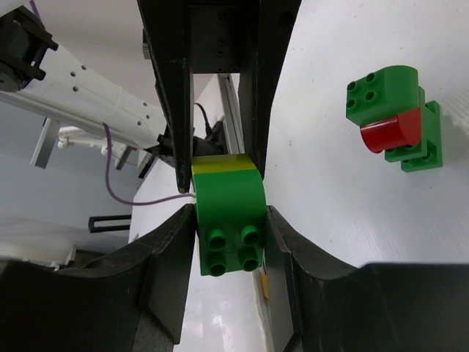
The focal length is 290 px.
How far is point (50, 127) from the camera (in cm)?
94.3
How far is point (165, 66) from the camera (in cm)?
12.6
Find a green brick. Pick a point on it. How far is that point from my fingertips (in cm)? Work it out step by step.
Where the fingertips would meet: pixel (229, 211), depth: about 14.9 cm
Green brick: pixel (386, 93), depth: about 20.6 cm
Forward = object depth - fingertip depth = 20.6 - 14.9 = 5.7 cm
Right of the fingertips: about 11.1 cm
Down from the fingertips: about -7.7 cm
Total distance = sqrt(forward^2 + right^2 + down^2) = sqrt(5.7^2 + 11.1^2 + (-7.7)^2) = 14.7 cm
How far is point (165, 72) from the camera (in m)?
0.127
